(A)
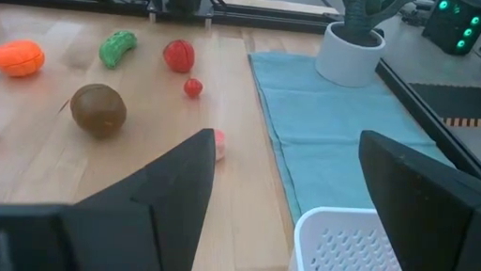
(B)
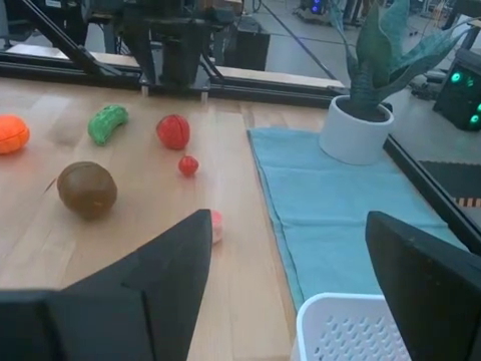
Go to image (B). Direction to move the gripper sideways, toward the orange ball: left.
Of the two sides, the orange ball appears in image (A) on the left.
